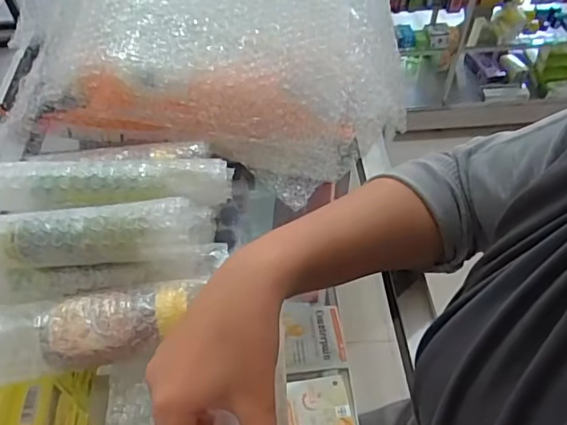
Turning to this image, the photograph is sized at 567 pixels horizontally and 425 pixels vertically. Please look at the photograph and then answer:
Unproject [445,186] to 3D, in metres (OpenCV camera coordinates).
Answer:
(0.118, -0.019, 0.377)

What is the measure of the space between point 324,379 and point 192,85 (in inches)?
12.95

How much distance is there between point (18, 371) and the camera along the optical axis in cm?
34.7

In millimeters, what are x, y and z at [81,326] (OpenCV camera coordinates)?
(-138, 78, 349)

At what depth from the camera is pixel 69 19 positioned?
0.504m

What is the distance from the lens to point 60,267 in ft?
1.254

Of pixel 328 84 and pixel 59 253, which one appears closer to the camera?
pixel 59 253

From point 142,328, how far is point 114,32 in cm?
28.3

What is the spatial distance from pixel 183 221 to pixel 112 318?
82mm

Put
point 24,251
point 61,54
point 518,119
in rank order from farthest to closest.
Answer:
1. point 518,119
2. point 61,54
3. point 24,251

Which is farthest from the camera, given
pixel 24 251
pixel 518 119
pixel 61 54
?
pixel 518 119

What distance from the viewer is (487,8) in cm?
187.7

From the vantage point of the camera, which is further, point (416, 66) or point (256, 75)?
point (416, 66)

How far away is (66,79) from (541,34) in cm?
181.5

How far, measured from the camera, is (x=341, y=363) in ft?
1.925

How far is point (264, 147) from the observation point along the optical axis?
1.559ft

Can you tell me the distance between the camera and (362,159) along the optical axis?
0.496m

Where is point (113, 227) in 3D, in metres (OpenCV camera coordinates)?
(-0.122, 0.011, 0.363)

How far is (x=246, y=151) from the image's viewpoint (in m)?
0.475

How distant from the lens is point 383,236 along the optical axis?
34.7 centimetres

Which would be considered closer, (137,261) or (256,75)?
(137,261)

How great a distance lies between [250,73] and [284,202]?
12.7cm

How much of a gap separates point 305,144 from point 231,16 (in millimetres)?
149
